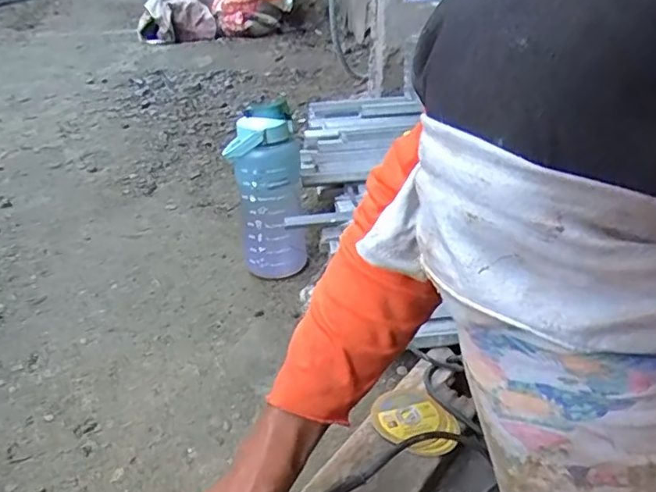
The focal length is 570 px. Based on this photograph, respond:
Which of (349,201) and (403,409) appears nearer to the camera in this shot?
(403,409)

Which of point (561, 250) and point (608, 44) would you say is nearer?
point (608, 44)

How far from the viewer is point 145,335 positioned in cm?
86.7

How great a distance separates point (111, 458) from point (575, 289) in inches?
24.25

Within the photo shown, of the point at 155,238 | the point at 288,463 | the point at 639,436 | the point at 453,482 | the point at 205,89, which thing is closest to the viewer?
the point at 639,436

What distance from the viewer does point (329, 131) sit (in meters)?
1.14

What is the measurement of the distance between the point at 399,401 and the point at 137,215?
0.82 m

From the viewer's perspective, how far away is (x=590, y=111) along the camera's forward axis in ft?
0.57

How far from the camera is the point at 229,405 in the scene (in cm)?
71.0

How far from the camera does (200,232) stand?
117.6 cm

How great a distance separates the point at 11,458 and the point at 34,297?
384 millimetres

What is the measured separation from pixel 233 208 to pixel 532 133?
3.673 feet

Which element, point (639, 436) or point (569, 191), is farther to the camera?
point (639, 436)

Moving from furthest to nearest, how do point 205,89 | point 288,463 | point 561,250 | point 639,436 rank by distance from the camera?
point 205,89, point 288,463, point 639,436, point 561,250

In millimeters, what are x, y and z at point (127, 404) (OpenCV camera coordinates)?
(-265, 209, 732)

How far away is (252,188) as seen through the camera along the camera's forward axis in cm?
90.6

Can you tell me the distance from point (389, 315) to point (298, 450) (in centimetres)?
11.5

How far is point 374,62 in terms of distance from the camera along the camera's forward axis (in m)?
1.48

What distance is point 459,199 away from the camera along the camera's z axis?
0.21 meters

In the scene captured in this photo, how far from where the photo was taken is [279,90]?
2050 mm

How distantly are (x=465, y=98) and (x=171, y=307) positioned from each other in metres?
0.81

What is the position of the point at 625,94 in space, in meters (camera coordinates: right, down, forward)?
(0.085, -0.043, 0.168)

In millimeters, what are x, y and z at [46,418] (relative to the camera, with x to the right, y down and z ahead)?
(-375, 229, 731)
